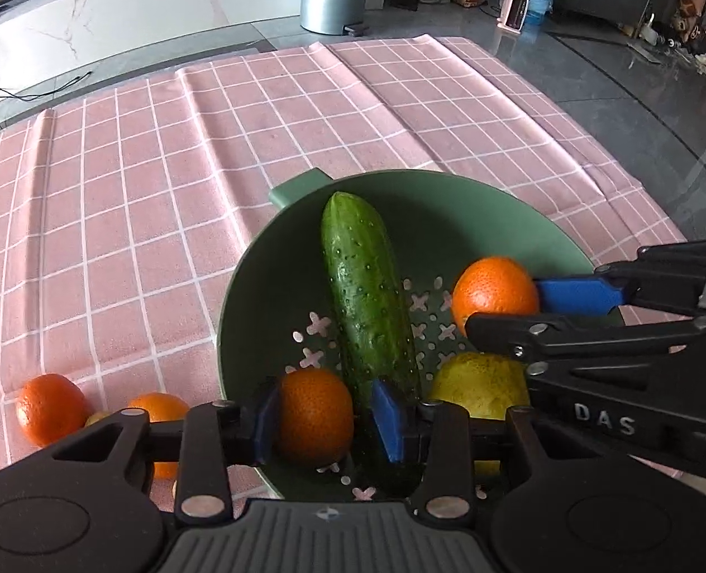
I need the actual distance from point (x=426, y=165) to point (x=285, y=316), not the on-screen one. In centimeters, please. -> About 19.9 centimetres.
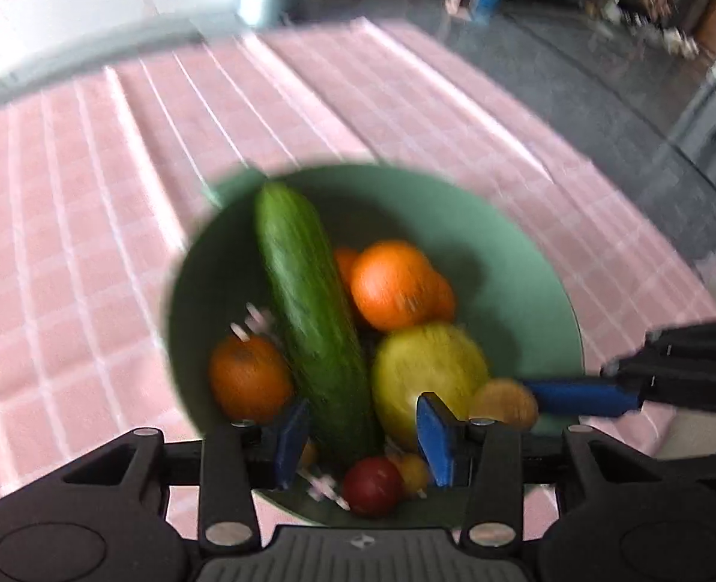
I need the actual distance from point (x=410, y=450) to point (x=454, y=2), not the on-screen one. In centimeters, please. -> About 214.5 centimetres.
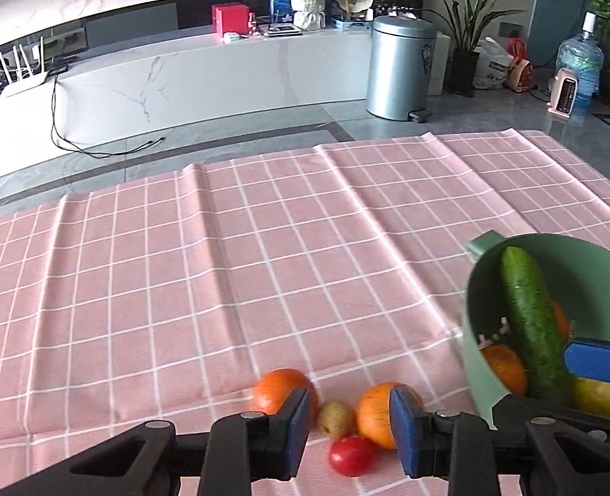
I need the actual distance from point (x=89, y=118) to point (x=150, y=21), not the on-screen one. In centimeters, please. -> About 49.4 centimetres.
